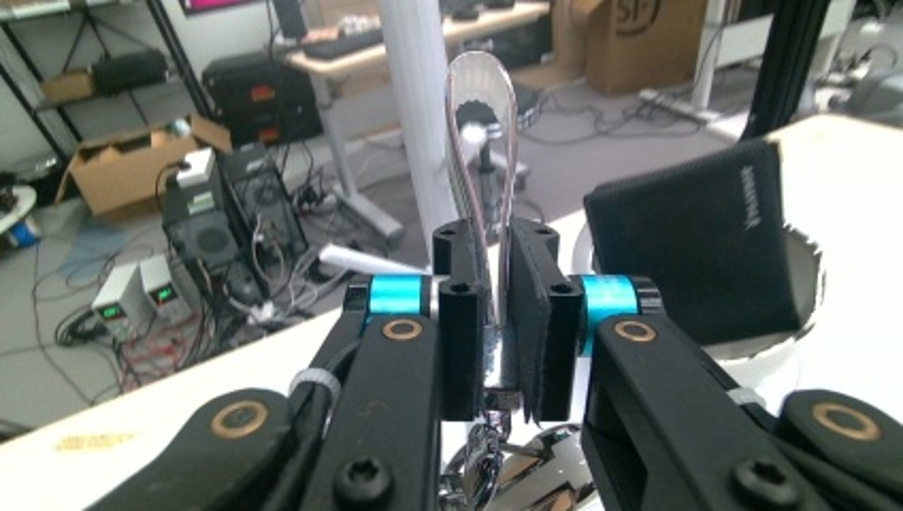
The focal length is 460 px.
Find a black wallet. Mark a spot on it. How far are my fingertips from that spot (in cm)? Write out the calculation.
Where the fingertips would meet: pixel (493, 281), depth ≈ 11.2 cm
Black wallet: pixel (688, 218), depth ≈ 24.5 cm
Forward = object depth - fingertip depth = 24.5 - 11.2 = 13.3 cm
Right of the fingertips ≈ 11.7 cm
Down from the fingertips ≈ -2.6 cm
Straight-line distance = √(forward² + right² + down²) = √(13.3² + 11.7² + (-2.6)²) = 17.9 cm
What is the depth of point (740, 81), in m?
2.252
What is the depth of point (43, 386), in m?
1.341
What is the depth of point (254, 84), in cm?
232.1
